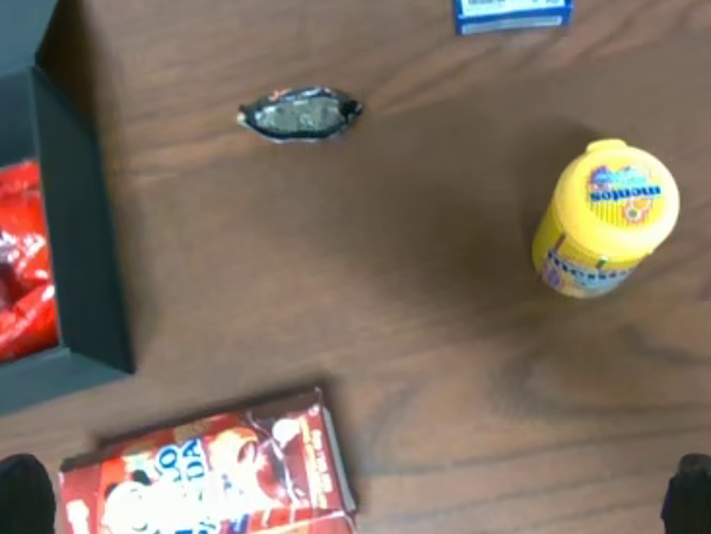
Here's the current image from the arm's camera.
the yellow bottle near (609, 220), width
Give it in inches. Answer in a sentence.
The span of the yellow bottle near (609, 220) from edge to edge is 2.1 in.
Tell me the distance between the camera and the yellow bottle near (609, 220). Give it in inches. Answer in a sentence.
In this image, the depth of the yellow bottle near (609, 220) is roughly 11.5 in.
